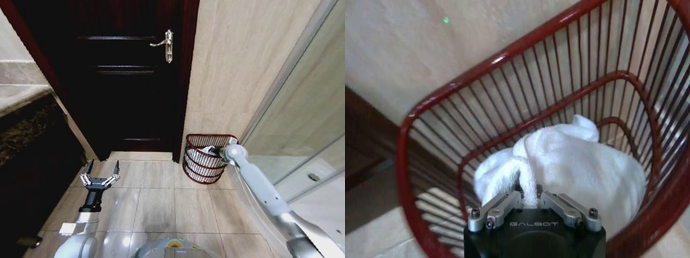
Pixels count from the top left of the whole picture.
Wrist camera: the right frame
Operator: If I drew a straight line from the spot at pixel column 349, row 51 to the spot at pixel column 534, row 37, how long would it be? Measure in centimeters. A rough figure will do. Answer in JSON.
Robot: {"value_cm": 26}
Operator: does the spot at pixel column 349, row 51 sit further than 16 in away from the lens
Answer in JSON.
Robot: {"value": false}
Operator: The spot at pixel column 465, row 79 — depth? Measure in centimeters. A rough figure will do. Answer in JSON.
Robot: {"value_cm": 29}
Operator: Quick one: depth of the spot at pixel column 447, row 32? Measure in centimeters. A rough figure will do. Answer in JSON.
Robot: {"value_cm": 25}
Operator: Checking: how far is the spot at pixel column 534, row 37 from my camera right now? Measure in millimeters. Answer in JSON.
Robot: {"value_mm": 270}
